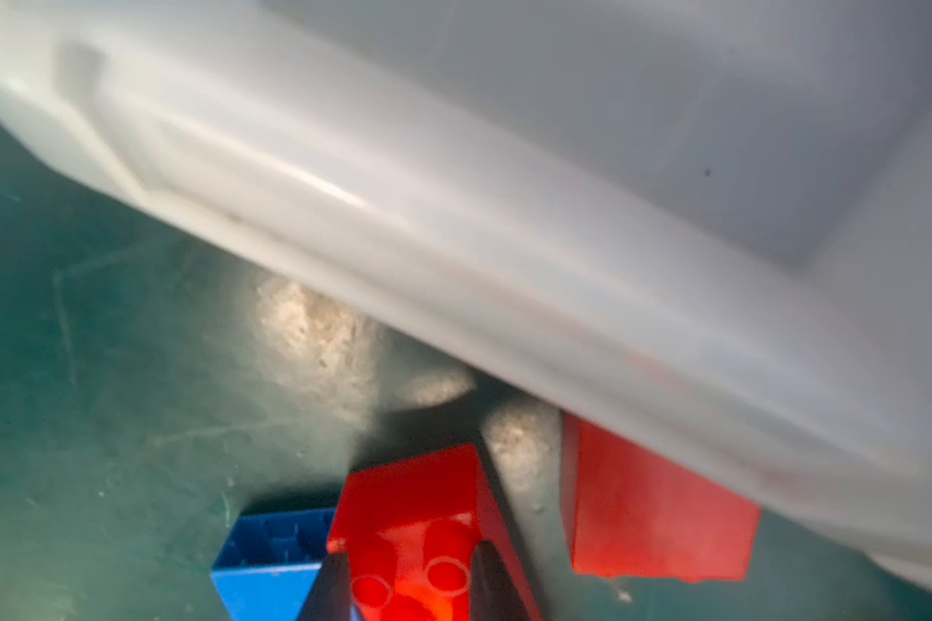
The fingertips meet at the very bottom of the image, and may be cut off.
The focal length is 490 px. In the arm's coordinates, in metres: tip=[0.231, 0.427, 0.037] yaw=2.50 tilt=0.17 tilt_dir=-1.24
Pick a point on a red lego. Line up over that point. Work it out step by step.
Red lego: pixel (417, 508)
Where the gripper would land: (390, 585)
Gap right in the picture ≈ 0.005 m
Gap up in the picture ≈ 0.015 m
Picture right, in the arm's axes = (cos(yaw), sin(yaw)) = (cos(2.50), sin(2.50)) = (-0.801, 0.598)
Picture up, in the arm's axes = (-sin(yaw), cos(yaw)) = (-0.598, -0.801)
Move = gap right * picture right + gap up * picture up = 0.005 * (-0.801, 0.598) + 0.015 * (-0.598, -0.801) = (-0.013, -0.009) m
Target = tip + move = (0.231, 0.427) + (-0.013, -0.009) = (0.218, 0.418) m
Length of the move = sqrt((-0.013)^2 + (-0.009)^2) = 0.016 m
Lined up before moving (within 0.02 m)? 0.016 < 0.02, so yes
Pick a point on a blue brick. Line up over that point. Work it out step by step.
Blue brick: pixel (276, 545)
Where the gripper would land: (390, 585)
Gap right in the picture ≈ -0.027 m
Gap up in the picture ≈ -0.007 m (measured in the arm's xy plane; from this camera angle, the point appears above the landing spot)
Picture right, in the arm's axes = (cos(yaw), sin(yaw)) = (cos(2.50), sin(2.50)) = (-0.801, 0.598)
Picture up, in the arm's axes = (-sin(yaw), cos(yaw)) = (-0.598, -0.801)
Move = gap right * picture right + gap up * picture up = -0.027 * (-0.801, 0.598) + (-0.007) * (-0.598, -0.801) = (0.026, -0.011) m
Target = tip + move = (0.231, 0.427) + (0.026, -0.011) = (0.257, 0.416) m
Length of the move = sqrt(0.026^2 + (-0.011)^2) = 0.028 m
Lined up before moving (within 0.02 m)? 0.028 >= 0.02, so no
